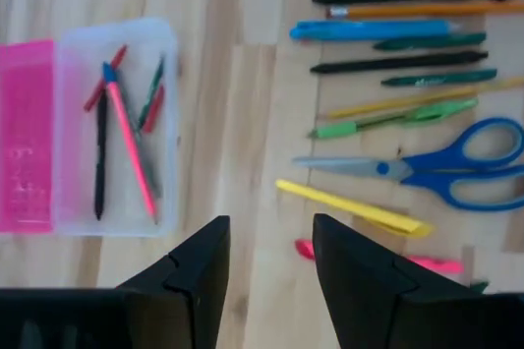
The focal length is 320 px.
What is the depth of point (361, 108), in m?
0.289
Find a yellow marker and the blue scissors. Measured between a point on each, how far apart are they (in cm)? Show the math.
Yellow marker: pixel (395, 222), depth ~ 27.2 cm
Blue scissors: pixel (435, 170), depth ~ 27.0 cm
Offset in the image plane ~ 5.6 cm
Depth offset = 27.2 - 27.0 = 0.2 cm
Distance = sqrt(offset in the image plane**2 + depth offset**2) = sqrt(5.6**2 + 0.2**2) = 5.6 cm
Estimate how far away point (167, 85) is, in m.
0.315
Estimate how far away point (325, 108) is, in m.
0.300
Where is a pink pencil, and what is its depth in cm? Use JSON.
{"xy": [109, 73], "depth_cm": 34.7}
